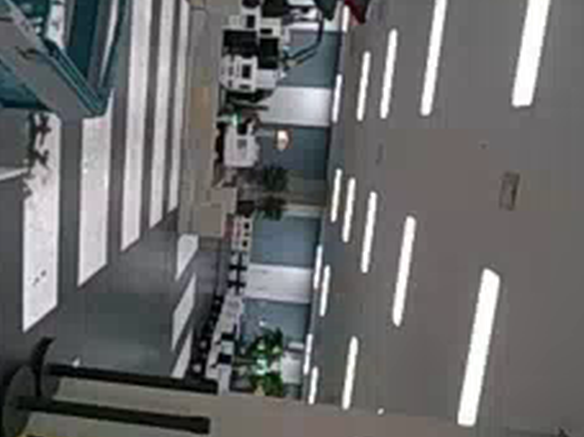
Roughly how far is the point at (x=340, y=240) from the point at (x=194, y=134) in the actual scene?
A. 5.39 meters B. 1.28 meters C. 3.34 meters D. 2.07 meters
A.
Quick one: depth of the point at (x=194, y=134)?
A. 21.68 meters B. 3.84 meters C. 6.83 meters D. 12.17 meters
C.
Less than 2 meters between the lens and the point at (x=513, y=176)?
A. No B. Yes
A.
